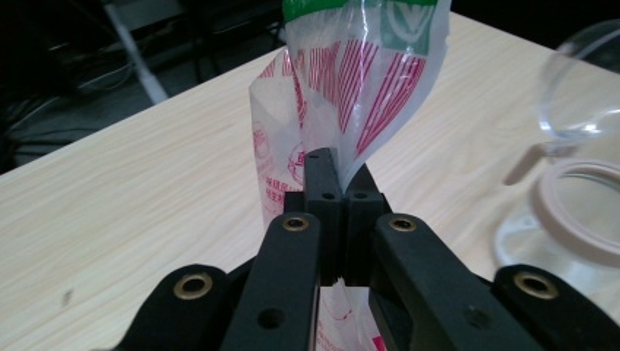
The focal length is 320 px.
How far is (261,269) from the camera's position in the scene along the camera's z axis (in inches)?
2.40

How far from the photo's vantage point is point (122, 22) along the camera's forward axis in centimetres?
136.4

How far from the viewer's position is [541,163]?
0.349m

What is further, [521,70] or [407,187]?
[521,70]

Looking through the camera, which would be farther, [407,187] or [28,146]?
[28,146]

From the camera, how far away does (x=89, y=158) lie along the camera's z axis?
0.399 meters

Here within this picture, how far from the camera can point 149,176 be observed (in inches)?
14.73

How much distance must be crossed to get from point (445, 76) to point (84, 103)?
1.717 meters

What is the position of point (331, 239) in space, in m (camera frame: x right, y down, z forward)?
(0.006, 0.017, 0.086)

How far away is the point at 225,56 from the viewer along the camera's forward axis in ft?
5.370

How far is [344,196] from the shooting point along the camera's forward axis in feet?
0.299

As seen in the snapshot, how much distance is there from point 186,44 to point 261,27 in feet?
3.020

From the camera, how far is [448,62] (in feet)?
1.580

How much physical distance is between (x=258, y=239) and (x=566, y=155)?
0.884 feet

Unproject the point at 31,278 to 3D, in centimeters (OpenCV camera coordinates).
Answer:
(-26.7, 9.8, 30.2)

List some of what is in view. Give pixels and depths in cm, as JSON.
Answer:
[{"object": "pouch", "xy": [351, 88], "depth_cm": 9.7}]

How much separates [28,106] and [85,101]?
22.1 cm

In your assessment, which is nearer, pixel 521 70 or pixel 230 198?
pixel 230 198
